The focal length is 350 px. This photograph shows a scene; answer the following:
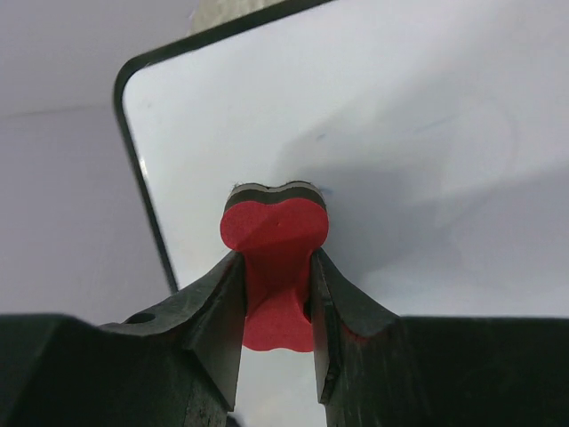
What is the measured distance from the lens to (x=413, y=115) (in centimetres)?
13.1

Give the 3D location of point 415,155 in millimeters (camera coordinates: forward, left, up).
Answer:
(135, -48, 22)

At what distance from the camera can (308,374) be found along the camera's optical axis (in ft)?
0.53

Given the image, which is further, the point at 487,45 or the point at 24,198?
the point at 24,198

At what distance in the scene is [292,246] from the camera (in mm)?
128

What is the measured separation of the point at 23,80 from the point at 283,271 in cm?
50.1

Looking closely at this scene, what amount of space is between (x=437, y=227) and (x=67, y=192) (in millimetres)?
603

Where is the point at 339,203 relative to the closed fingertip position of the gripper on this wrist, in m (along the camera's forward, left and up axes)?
(-0.001, -0.025, 0.022)

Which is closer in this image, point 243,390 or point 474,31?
point 474,31

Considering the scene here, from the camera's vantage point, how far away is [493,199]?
132mm

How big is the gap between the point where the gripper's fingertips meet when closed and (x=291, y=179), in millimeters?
33

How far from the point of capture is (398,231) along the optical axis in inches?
5.70

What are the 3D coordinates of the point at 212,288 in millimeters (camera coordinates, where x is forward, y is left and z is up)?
(96, 22, -21)

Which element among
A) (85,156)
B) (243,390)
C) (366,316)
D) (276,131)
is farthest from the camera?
(85,156)

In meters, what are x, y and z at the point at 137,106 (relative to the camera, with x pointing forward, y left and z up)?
(0.157, 0.070, 0.048)

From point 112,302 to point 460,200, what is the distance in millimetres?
587

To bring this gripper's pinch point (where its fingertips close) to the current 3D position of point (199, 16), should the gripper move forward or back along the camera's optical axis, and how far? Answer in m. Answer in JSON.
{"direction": "forward", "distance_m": 0.262}

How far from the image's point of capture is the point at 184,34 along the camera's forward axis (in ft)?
1.49

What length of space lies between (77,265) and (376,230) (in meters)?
0.56

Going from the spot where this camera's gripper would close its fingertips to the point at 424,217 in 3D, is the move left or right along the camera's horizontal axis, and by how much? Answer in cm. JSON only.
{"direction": "right", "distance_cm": 5.9}

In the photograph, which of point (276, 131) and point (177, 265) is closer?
point (276, 131)

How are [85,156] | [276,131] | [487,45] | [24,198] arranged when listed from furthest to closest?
[85,156]
[24,198]
[276,131]
[487,45]

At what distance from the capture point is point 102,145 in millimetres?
602

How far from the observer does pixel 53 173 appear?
0.56 metres

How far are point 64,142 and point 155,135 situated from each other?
52.4cm

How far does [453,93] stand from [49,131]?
64.1cm

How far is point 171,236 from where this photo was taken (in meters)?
0.17
